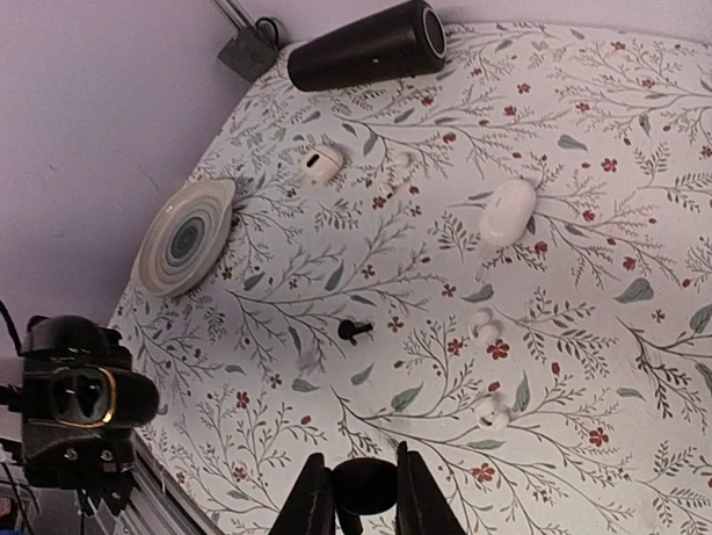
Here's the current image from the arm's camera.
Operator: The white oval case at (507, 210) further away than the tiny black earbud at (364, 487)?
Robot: Yes
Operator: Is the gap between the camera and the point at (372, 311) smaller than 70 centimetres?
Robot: Yes
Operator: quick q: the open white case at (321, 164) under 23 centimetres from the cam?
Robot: No
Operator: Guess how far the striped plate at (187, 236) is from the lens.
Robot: 53.4 centimetres
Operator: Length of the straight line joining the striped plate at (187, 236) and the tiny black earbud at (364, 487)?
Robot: 52.4 centimetres
